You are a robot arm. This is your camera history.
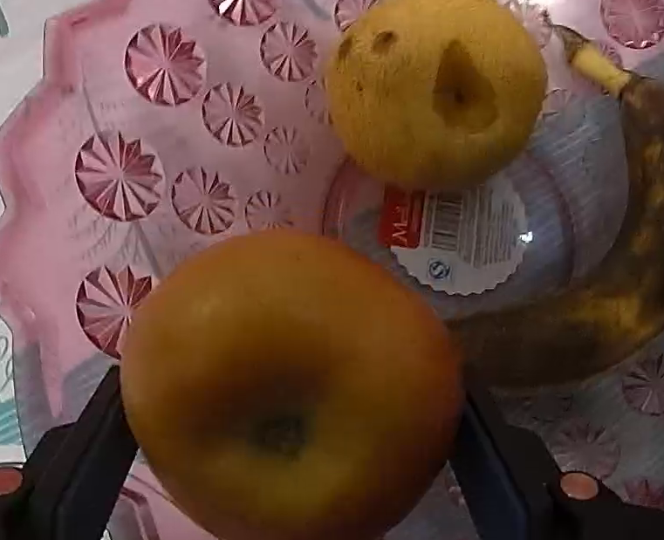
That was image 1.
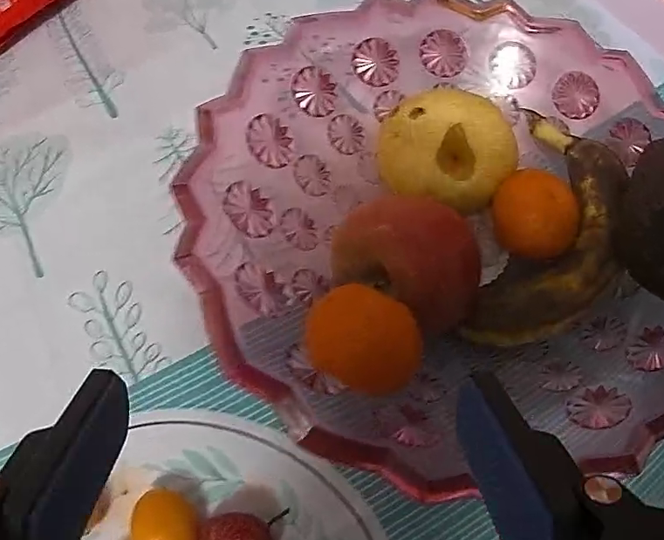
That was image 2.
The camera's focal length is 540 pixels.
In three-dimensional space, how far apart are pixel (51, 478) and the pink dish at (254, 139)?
about 210 millimeters
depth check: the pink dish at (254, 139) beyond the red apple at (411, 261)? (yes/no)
yes
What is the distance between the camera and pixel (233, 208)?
about 240 millimeters
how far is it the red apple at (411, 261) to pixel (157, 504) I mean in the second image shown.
about 148 millimeters
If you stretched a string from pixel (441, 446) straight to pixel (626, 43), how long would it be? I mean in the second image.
about 374 millimeters
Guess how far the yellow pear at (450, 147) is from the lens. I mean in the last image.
about 255 millimeters
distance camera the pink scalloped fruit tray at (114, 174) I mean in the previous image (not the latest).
about 148 millimeters
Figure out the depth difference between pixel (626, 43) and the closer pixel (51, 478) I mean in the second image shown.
about 296 millimeters
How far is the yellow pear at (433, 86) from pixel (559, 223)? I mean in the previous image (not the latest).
about 78 millimeters
